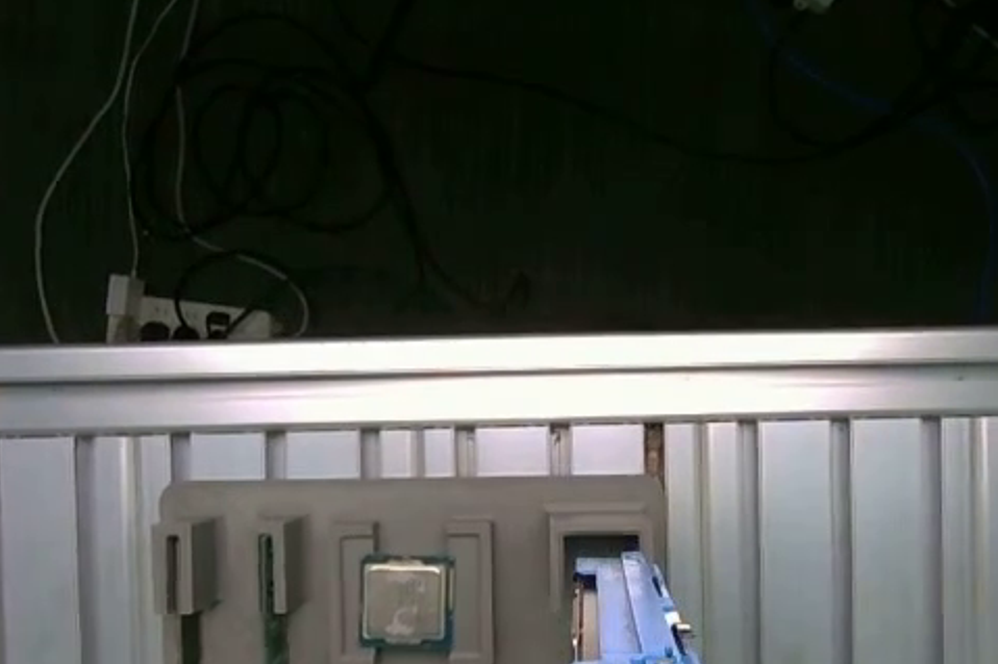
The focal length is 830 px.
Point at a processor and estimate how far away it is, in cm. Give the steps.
Location: (405, 604)
Endpoints: (361, 603), (451, 603)
Apparent size = 451 - 361 = 90 px
True size ≈ 3.6 cm
Depth = focal length * true size / apparent size = 830 * 3.6 / 90 = 33.2 cm
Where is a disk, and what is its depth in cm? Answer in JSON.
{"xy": [626, 625], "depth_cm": 18.0}
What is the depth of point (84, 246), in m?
1.160
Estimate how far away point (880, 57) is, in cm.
119.1
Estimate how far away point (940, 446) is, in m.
0.353
